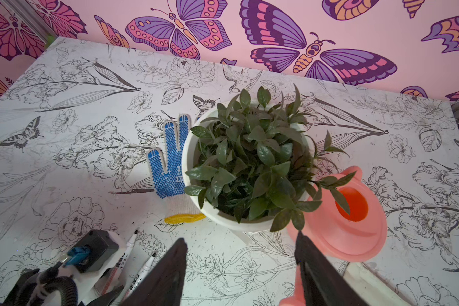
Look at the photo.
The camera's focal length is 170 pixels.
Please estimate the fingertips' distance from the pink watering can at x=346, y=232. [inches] 6.5
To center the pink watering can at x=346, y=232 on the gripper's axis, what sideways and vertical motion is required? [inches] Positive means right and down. [4.8, 3.2]
